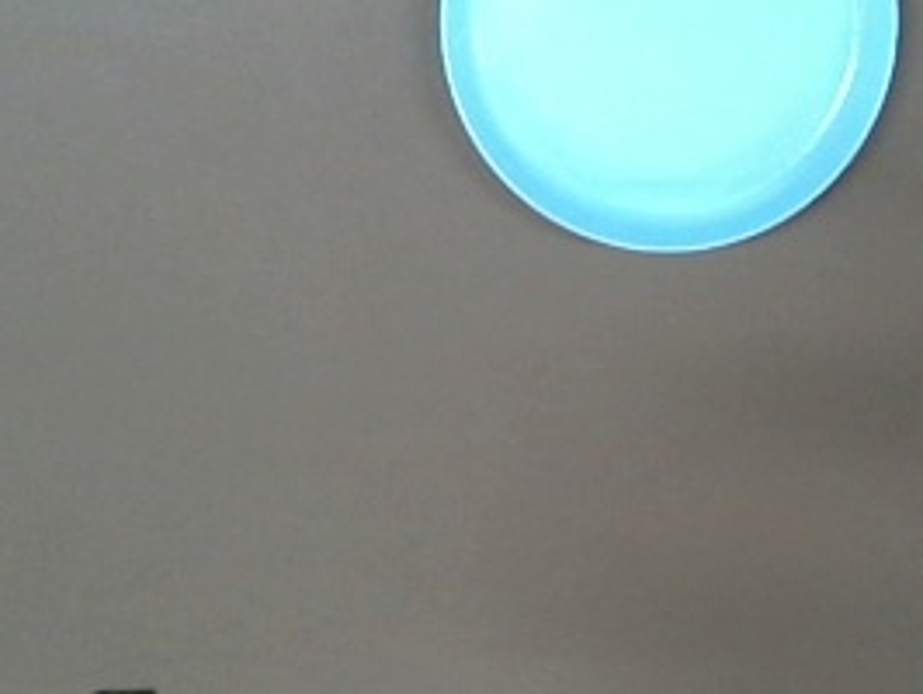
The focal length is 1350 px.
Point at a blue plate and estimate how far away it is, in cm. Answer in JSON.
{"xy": [667, 8], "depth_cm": 56.0}
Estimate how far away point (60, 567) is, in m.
0.61
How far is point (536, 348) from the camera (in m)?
0.59
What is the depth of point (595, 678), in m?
0.62
